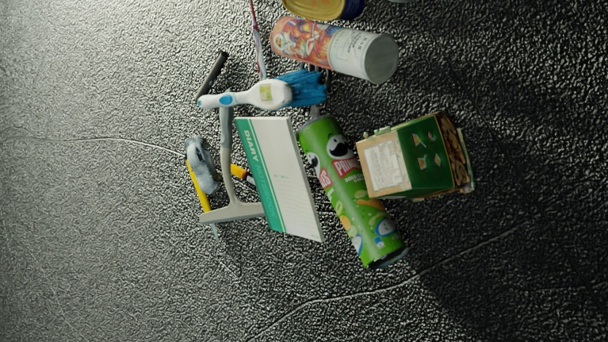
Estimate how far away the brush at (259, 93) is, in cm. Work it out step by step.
Opposite edges: (196, 102), (326, 86)
Actual size across the view ≈ 22.2 cm
Size in pixels = √((326 - 196)² + (102 - 86)²) = 131 px
Focal length ≈ 730 px
Depth = focal length · actual size / size in pixels = 730 · 22.2 / 131 = 123.7 cm
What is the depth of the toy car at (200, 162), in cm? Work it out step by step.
Opposite edges: (192, 136), (211, 195)
Actual size across the view ≈ 12.2 cm
Size in pixels = √((211 - 192)² + (195 - 136)²) = 62 px
Depth = focal length · actual size / size in pixels = 730 · 12.2 / 62 = 143.6 cm
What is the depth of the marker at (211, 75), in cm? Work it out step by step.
Opposite edges: (225, 51), (198, 99)
Actual size across the view ≈ 10.5 cm
Size in pixels = √((225 - 198)² + (99 - 51)²) = 55 px
Depth = focal length · actual size / size in pixels = 730 · 10.5 / 55 = 139.4 cm
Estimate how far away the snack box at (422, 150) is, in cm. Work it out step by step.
Opposite edges: (364, 179), (467, 151)
Actual size across the view ≈ 14.2 cm
Size in pixels = √((467 - 364)² + (179 - 151)²) = 107 px
Depth = focal length · actual size / size in pixels = 730 · 14.2 / 107 = 96.9 cm
